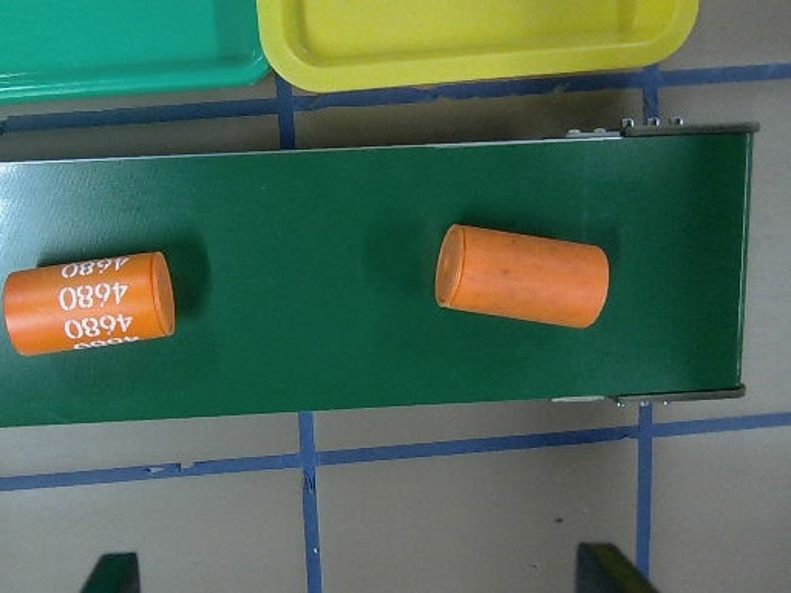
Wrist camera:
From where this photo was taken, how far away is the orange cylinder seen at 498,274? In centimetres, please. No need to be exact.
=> Approx. 38 cm
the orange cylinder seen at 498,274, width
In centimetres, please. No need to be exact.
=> Approx. 5 cm
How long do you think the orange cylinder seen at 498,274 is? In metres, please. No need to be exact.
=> Approx. 0.09 m
